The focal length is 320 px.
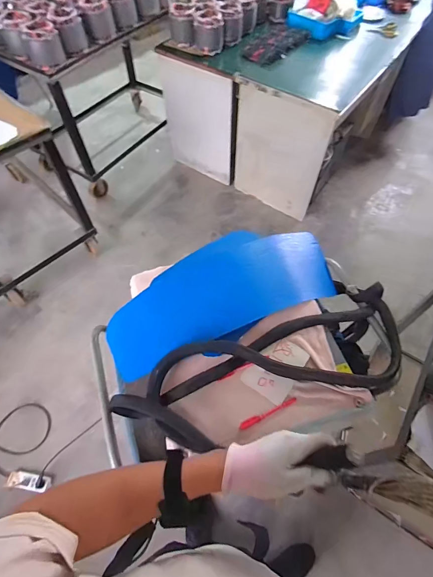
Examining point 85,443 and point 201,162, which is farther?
point 201,162

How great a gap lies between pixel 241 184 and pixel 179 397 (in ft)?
6.858

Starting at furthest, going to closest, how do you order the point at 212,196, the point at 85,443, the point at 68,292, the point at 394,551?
1. the point at 212,196
2. the point at 68,292
3. the point at 85,443
4. the point at 394,551

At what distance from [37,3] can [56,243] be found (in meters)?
1.434

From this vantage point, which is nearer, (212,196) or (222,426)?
(222,426)

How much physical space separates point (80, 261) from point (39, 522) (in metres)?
1.873

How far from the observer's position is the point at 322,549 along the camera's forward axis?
1.318 m

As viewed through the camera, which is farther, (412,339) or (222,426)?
(412,339)

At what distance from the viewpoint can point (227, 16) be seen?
74.81 inches

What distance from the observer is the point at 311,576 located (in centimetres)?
130.2

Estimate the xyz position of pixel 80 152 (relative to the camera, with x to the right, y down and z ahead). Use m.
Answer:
(-0.886, -0.890, 2.086)

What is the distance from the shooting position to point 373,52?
2.212m

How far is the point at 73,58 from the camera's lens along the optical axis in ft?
5.800

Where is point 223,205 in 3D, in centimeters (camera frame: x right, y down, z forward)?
(6.1, -65.9, 254.5)

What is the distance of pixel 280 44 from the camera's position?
195.6 cm

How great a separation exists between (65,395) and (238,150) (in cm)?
195.7

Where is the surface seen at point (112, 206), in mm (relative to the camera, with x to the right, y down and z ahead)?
(-817, -641, 2511)

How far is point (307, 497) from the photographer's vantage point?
4.438 feet

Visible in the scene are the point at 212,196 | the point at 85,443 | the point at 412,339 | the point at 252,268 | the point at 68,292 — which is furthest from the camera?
the point at 212,196

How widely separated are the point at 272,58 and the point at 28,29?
1313 mm

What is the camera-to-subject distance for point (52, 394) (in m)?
1.616

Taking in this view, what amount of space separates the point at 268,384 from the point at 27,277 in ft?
5.542

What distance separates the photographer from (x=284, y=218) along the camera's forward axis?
239.5 centimetres
